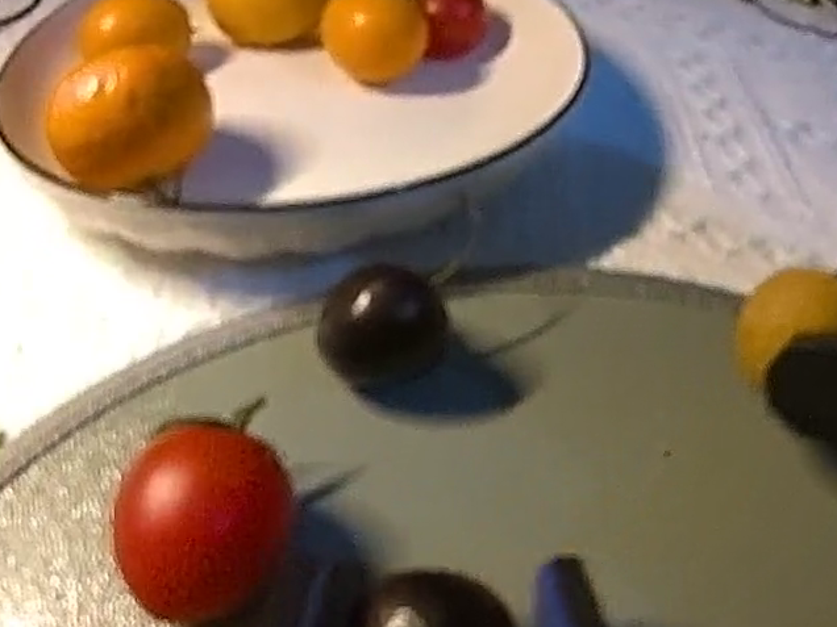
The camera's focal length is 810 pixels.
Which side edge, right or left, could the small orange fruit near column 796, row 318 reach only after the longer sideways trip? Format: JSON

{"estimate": "left"}

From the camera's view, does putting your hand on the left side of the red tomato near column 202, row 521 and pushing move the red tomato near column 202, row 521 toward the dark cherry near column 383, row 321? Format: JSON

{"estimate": "yes"}

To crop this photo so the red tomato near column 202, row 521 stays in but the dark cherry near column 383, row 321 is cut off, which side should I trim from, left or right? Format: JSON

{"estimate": "right"}

